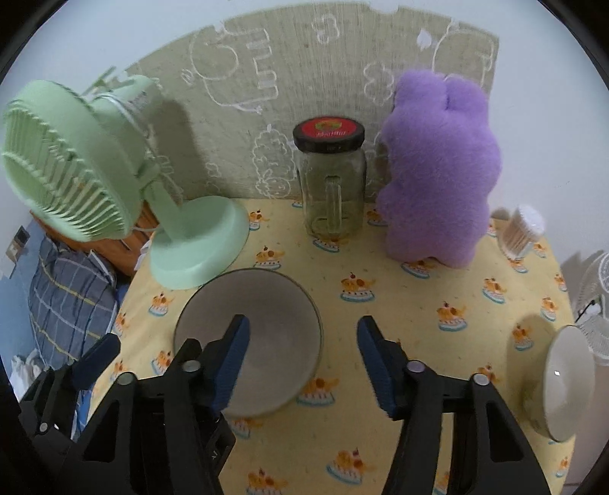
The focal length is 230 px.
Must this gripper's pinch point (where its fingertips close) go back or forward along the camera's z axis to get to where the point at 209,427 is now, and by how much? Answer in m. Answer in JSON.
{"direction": "back", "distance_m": 0.064}

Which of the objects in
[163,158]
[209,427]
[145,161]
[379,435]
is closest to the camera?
[209,427]

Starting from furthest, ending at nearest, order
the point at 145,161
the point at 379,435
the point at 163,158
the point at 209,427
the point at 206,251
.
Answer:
the point at 163,158 → the point at 206,251 → the point at 145,161 → the point at 379,435 → the point at 209,427

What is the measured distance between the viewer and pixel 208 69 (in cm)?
20.1

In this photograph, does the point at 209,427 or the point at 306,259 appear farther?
the point at 306,259

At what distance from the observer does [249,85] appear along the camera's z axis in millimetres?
222

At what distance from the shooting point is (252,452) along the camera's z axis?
0.165 meters

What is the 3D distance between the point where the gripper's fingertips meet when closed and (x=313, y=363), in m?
0.042

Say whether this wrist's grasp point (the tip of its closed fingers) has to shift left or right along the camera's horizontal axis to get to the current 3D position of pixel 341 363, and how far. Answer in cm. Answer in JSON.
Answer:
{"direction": "right", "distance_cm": 3.7}

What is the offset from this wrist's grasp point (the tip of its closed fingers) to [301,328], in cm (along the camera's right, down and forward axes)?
(-0.2, 1.6, 5.0)

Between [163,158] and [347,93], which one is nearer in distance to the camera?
[347,93]

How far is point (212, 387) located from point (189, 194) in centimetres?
40.6

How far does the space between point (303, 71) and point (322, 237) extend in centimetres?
20.9

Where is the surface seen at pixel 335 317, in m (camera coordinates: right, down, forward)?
(0.034, 0.060, 0.239)

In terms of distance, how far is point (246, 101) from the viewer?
0.242 meters

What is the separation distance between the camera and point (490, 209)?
287 mm

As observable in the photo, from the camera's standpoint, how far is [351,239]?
0.972 feet

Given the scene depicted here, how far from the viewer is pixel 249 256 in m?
0.301

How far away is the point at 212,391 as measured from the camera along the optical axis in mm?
67

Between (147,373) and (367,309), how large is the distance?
273 mm

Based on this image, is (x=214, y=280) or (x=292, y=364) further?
(x=214, y=280)

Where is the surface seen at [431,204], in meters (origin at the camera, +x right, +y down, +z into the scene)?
(0.126, -0.055, 0.201)

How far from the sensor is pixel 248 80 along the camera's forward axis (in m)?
0.216

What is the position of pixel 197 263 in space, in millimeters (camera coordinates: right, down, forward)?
(-137, 4, 284)

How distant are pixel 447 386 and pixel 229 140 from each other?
1.155 ft

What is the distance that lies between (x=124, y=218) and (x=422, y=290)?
309 mm

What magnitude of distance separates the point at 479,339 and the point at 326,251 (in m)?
0.215
